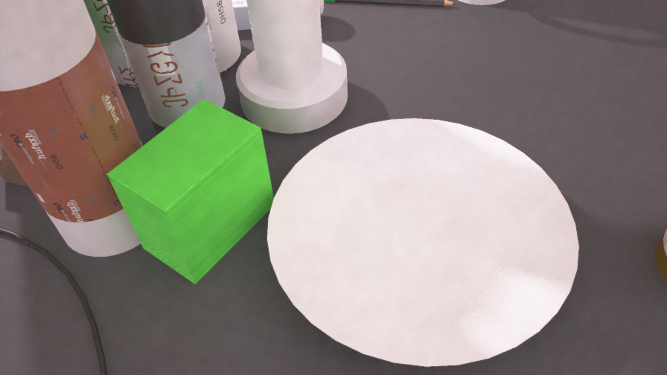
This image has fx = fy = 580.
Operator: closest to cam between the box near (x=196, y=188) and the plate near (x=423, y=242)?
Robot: the box
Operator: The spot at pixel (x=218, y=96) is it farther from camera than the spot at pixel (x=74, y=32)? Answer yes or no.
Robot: yes
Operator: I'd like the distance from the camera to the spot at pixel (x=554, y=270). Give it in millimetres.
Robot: 369 mm
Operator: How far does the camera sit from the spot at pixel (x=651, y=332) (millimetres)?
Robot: 358 mm
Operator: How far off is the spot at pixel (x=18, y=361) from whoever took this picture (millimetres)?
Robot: 363 mm
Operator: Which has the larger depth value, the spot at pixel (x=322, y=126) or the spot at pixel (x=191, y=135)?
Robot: the spot at pixel (x=322, y=126)
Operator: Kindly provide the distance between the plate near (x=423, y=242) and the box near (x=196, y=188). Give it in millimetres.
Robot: 159 mm
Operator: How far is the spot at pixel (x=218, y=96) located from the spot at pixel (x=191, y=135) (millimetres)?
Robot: 76 mm
